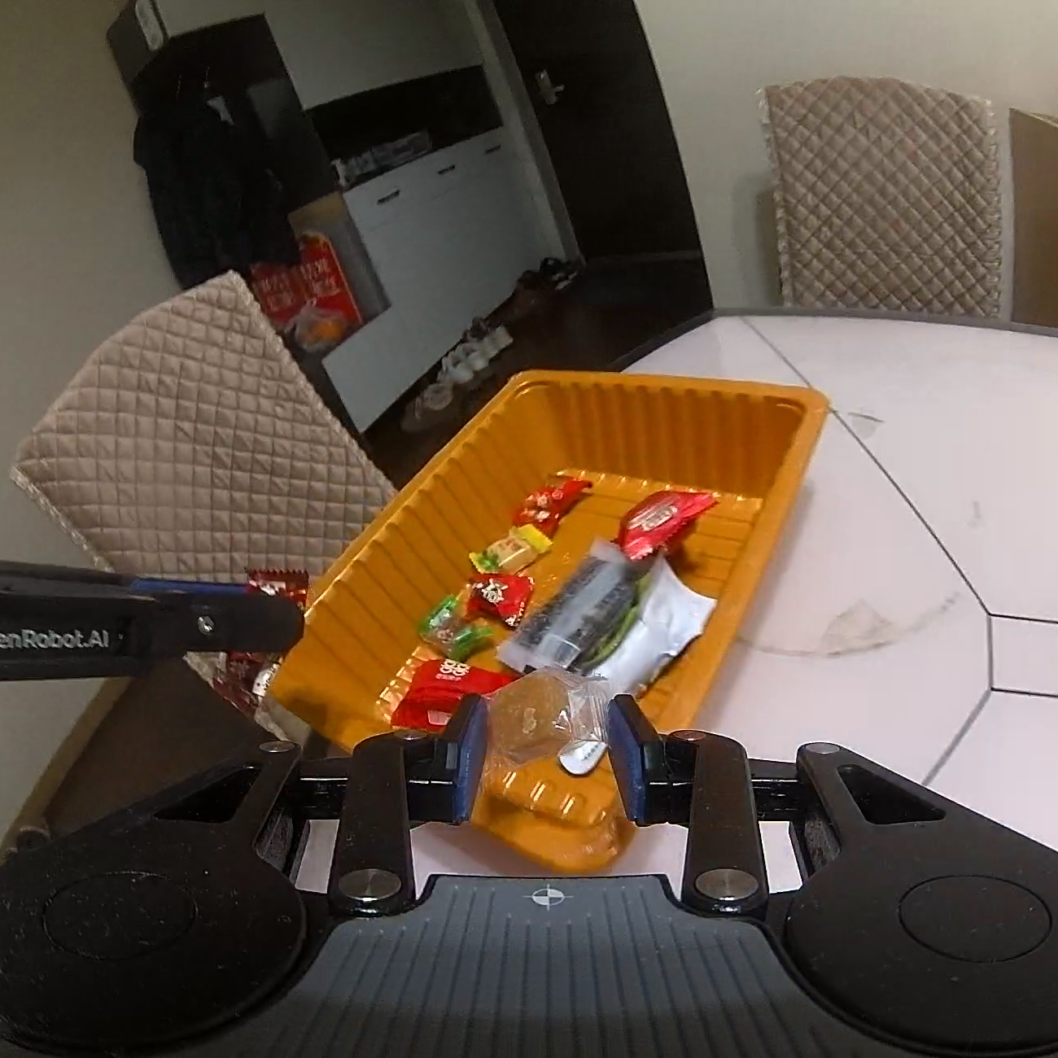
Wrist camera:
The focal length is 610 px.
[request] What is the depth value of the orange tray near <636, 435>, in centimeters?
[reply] 37.7 cm
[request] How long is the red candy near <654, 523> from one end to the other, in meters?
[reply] 0.049 m
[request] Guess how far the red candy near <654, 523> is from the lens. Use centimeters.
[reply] 29.7 cm
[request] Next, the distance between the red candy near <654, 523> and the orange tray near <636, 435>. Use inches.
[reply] 4.0 in
